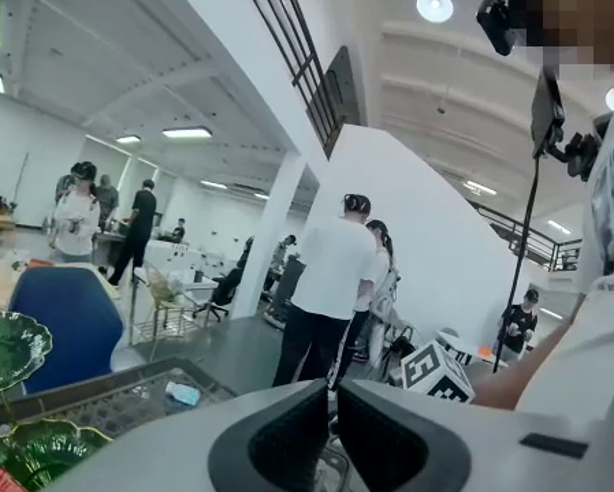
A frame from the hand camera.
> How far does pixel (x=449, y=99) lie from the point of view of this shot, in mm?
4018 mm
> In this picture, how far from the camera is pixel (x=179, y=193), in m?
5.699 m
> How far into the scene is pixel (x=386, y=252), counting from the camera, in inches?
65.5 in
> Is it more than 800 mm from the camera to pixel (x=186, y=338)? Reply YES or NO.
YES
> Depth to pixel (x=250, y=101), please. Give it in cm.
192.5 cm
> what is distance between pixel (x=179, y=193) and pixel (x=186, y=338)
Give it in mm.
5257 mm
